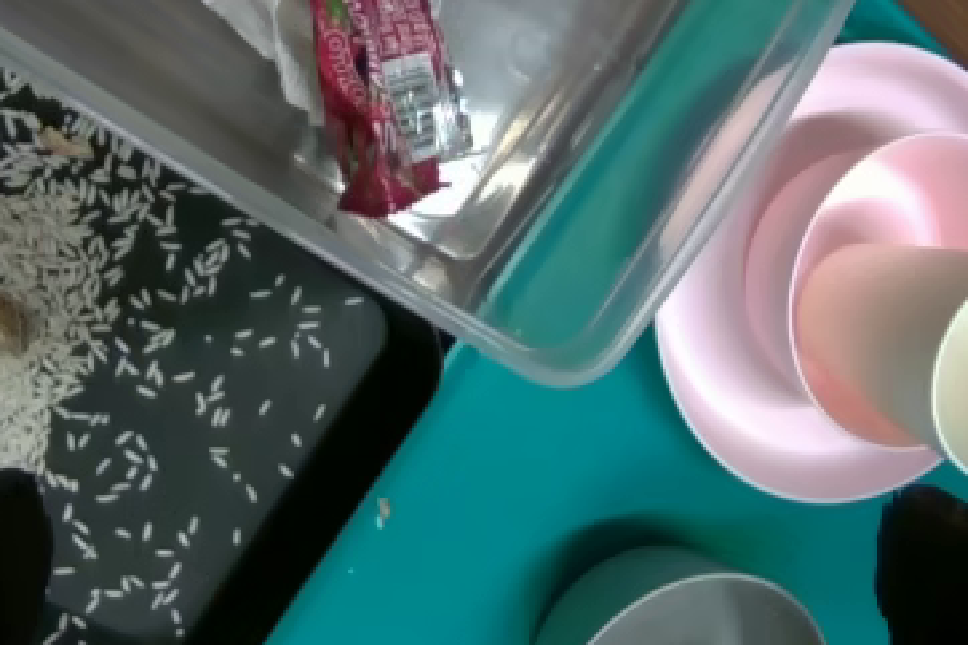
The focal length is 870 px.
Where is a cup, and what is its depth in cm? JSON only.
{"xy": [966, 338], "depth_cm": 27.5}
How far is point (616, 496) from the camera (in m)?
0.35
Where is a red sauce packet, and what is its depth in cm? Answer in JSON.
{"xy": [391, 105], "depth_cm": 27.0}
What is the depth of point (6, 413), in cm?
28.3
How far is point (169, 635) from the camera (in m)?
0.31
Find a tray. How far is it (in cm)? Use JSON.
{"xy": [538, 477], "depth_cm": 34.0}
